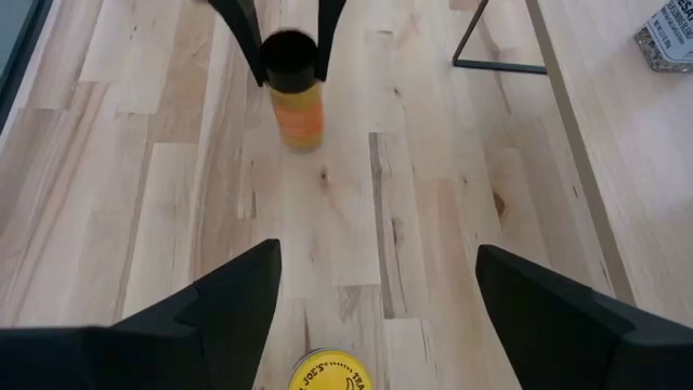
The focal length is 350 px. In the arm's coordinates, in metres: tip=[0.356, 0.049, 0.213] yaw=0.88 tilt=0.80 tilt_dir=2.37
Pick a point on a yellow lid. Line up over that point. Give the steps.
Yellow lid: at (330, 369)
Spot straight below the gripper: (337, 325)
Gap right in the picture ≈ -0.010 m
Gap up in the picture ≈ -0.034 m
Picture right, in the arm's axes = (cos(yaw), sin(yaw)) = (cos(0.88), sin(0.88)) = (0.637, 0.771)
Picture up, in the arm's axes = (-sin(yaw), cos(yaw)) = (-0.771, 0.637)
Move = gap right * picture right + gap up * picture up = -0.010 * (0.637, 0.771) + (-0.034) * (-0.771, 0.637) = (0.020, -0.029) m
New position = tip + move = (0.356, 0.049) + (0.020, -0.029) = (0.376, 0.020) m
Length of the move = sqrt(0.020^2 + (-0.029)^2) = 0.035 m
Lined up already (within 0.02 m)? 0.035 >= 0.02, so no
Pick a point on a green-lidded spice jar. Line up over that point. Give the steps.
Green-lidded spice jar: at (665, 34)
Spot straight below the gripper: (337, 325)
Gap right in the picture ≈ 0.229 m
Gap up in the picture ≈ 0.191 m
Picture right, in the arm's axes = (cos(yaw), sin(yaw)) = (cos(0.88), sin(0.88)) = (0.637, 0.771)
Picture up, in the arm's axes = (-sin(yaw), cos(yaw)) = (-0.771, 0.637)
Move = gap right * picture right + gap up * picture up = 0.229 * (0.637, 0.771) + 0.191 * (-0.771, 0.637) = (-0.001, 0.298) m
New position = tip + move = (0.356, 0.049) + (-0.001, 0.298) = (0.355, 0.347) m
Length of the move = sqrt((-0.001)^2 + 0.298^2) = 0.298 m
Lined up already (within 0.02 m)? 0.298 >= 0.02, so no
